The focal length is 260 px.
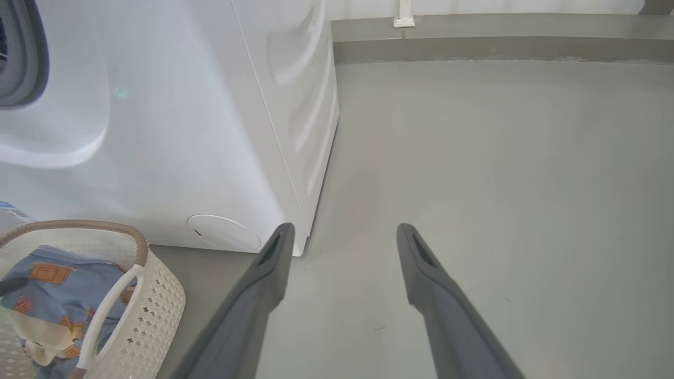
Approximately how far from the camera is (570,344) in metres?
0.309

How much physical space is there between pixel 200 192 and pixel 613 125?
0.830m

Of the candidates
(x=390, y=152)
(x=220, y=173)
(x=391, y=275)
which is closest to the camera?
(x=220, y=173)

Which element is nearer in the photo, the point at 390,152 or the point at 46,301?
the point at 46,301

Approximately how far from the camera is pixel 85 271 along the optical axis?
0.338 metres

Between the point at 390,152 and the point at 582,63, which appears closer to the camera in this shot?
the point at 390,152

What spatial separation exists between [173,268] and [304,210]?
255mm

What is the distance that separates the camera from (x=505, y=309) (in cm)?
34.5

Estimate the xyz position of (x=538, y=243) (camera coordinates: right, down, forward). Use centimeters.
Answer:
(31.8, 8.6, 40.0)

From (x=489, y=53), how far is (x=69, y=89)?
0.958 meters

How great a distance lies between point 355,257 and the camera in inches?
16.48

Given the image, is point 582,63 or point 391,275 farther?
point 582,63

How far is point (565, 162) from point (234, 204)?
1.996ft

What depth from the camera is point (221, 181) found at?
0.279 m

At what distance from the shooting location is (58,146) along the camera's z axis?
11.76 inches

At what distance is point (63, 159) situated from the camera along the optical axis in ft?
0.999

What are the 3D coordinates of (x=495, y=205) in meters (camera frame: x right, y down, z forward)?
(0.281, 0.029, 0.453)

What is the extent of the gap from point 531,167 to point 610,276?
22.4 centimetres

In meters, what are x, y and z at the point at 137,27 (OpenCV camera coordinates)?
(-0.128, -0.104, 0.162)

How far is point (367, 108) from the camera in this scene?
2.244 feet

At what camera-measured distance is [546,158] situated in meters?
0.510

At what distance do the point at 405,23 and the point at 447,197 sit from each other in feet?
2.154

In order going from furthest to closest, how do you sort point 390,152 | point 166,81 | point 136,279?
point 390,152
point 136,279
point 166,81
